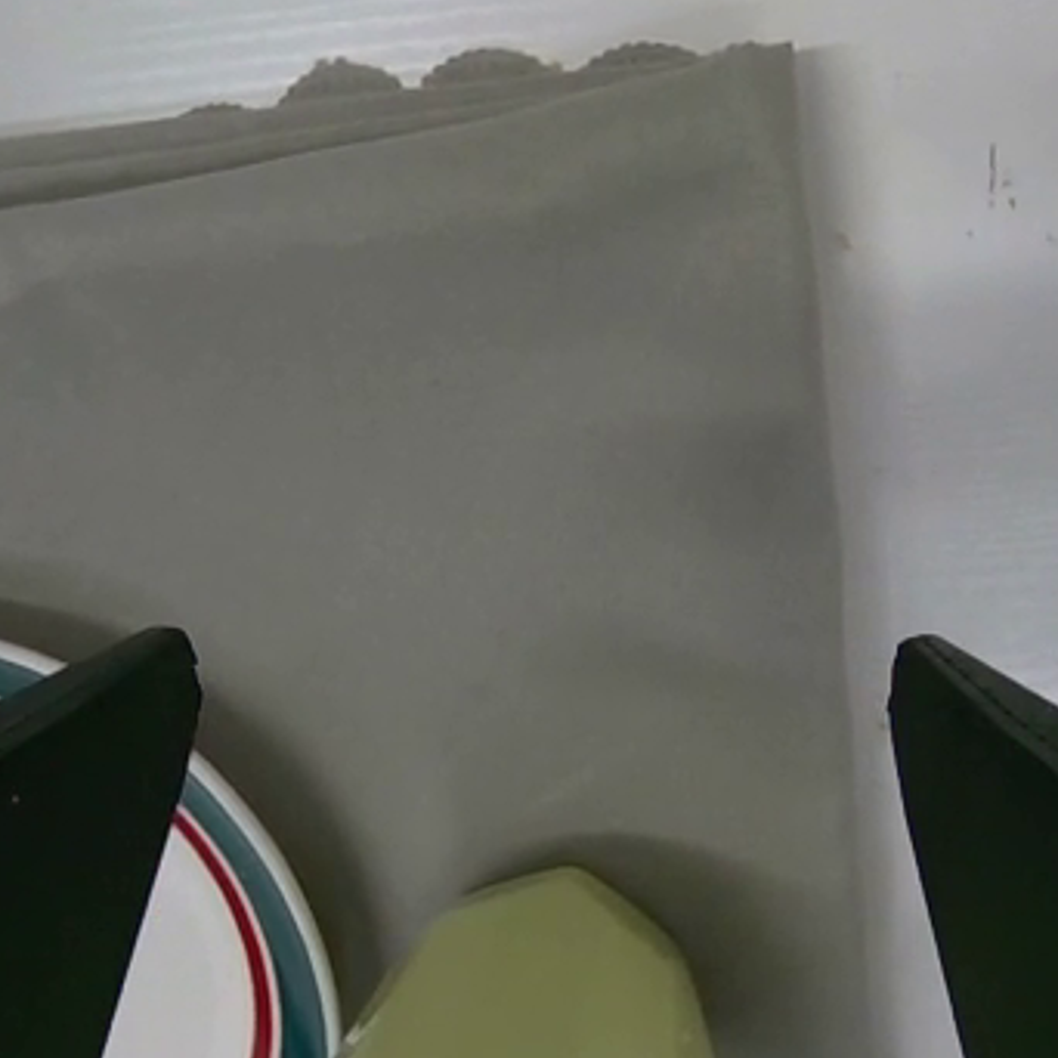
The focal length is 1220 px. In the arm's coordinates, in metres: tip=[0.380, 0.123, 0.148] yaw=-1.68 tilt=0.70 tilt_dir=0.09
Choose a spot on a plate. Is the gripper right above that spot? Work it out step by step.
Plate: at (224, 1031)
Spot straight below the gripper: (651, 491)
Error right in the picture ~ -0.109 m
Error up in the picture ~ -0.144 m
Picture right, in the arm's axes = (cos(yaw), sin(yaw)) = (cos(-1.68), sin(-1.68)) = (-0.109, -0.994)
Picture up, in the arm's axes = (-sin(yaw), cos(yaw)) = (0.994, -0.109)
Move = error right * picture right + error up * picture up = -0.109 * (-0.109, -0.994) + (-0.144) * (0.994, -0.109) = (-0.131, 0.124) m
New position = tip + move = (0.380, 0.123) + (-0.131, 0.124) = (0.249, 0.247) m
Distance to move = sqrt((-0.131)**2 + 0.124**2) = 0.180 m
Lined up (within 0.02 m)? 0.180 >= 0.02, so no
